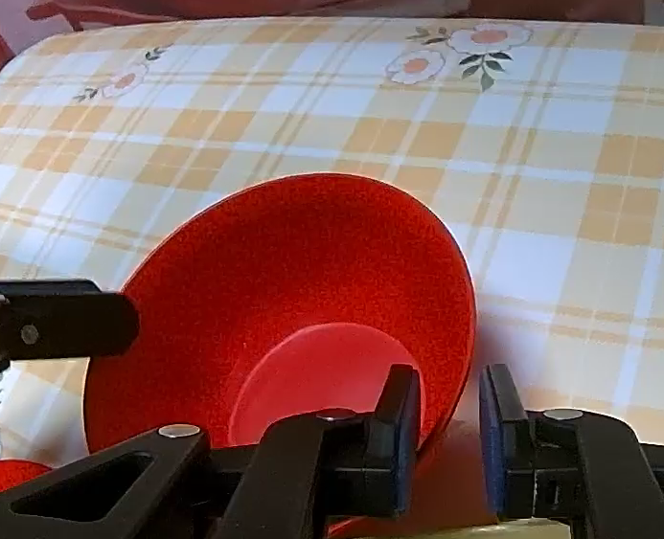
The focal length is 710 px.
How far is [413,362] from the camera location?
8.05 inches

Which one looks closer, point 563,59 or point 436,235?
point 436,235

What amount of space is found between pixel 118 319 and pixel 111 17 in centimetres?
48.3

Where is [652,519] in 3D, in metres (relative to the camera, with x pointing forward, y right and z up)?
(0.066, 0.032, -0.027)

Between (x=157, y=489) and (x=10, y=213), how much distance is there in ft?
1.130

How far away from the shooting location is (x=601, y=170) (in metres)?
0.245

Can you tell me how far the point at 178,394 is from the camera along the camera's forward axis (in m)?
0.212

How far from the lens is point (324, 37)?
0.369 meters

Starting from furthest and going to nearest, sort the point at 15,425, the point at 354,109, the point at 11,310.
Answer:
the point at 354,109
the point at 15,425
the point at 11,310

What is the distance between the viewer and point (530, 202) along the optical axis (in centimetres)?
24.9

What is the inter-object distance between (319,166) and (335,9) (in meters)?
0.213

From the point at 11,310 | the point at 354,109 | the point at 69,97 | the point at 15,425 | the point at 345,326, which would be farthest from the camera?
the point at 69,97

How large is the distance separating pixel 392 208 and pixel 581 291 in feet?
0.246

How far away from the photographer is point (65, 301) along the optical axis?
0.629 ft

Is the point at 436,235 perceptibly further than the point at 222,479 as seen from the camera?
Yes

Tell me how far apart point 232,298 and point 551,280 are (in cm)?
10.3

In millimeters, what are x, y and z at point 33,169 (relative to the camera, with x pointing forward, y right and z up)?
(394, -177, 55)

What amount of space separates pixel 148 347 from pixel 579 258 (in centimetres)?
14.0

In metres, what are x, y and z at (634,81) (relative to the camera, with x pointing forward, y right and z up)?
(0.266, 0.122, 0.076)

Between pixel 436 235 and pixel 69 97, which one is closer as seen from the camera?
pixel 436 235

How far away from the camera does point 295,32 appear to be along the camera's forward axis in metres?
0.384

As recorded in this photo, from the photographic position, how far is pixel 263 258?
8.54 inches

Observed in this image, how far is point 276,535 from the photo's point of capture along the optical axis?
0.069 metres
